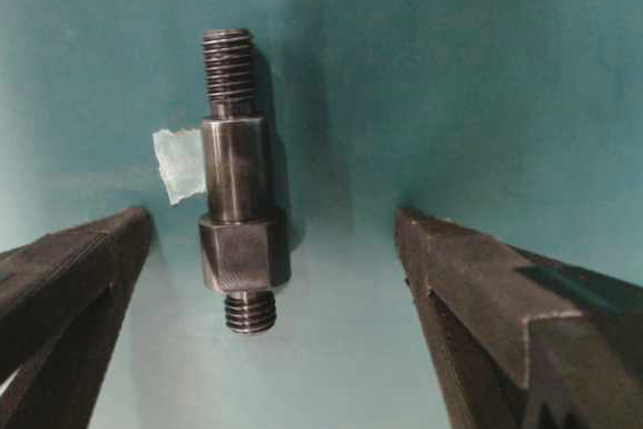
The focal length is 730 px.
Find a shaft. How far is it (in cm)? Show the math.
Pixel: (238, 170)
Edge pixels: (226, 30), (251, 332)
Apparent span = √((251 - 226)² + (332 - 30)²) = 303 px
Physical span ≈ 6.5 cm
Depth = focal length × physical span / apparent span = 730 × 6.5 / 303 = 15.7 cm
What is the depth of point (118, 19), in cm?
15.3
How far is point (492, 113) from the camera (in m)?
0.160
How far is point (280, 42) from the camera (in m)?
0.155
